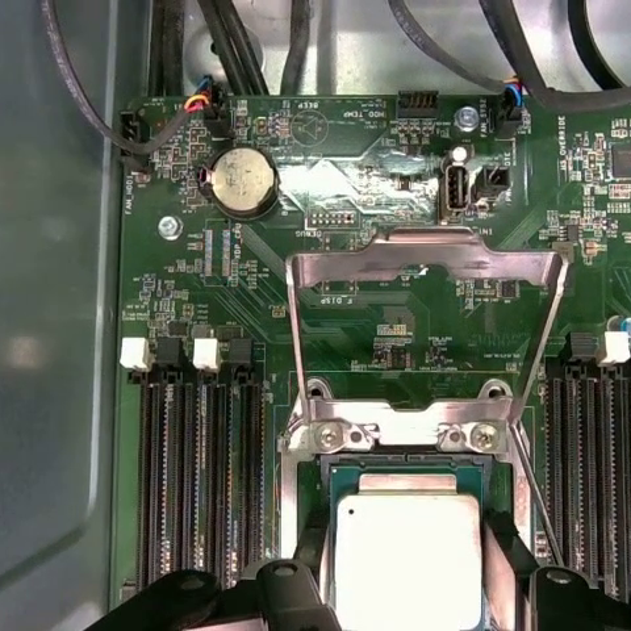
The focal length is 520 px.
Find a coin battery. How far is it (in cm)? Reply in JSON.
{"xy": [241, 179], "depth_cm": 16.1}
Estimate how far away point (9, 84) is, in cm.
11.6
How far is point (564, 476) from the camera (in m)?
0.156
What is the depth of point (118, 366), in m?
0.161
